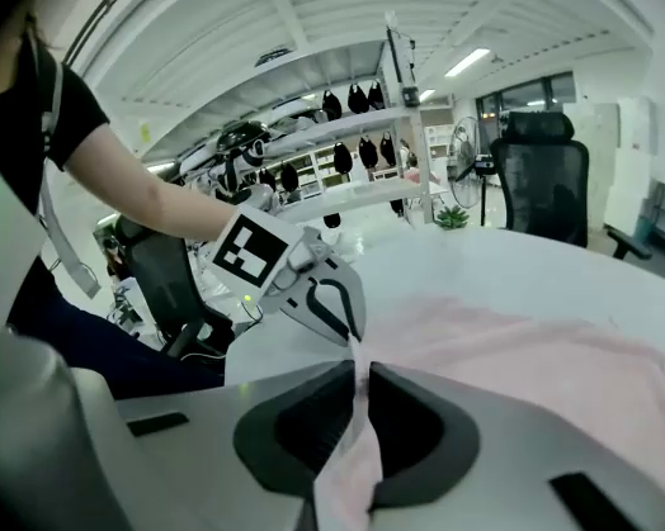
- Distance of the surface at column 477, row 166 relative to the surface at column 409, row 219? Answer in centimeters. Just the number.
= 69.2
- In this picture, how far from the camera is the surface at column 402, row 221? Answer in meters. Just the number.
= 1.467
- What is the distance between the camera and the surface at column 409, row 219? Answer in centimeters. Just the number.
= 143.0
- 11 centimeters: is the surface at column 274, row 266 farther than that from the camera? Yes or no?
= Yes
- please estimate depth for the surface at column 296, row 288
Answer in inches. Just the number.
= 8.4
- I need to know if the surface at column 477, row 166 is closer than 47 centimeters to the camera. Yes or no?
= No
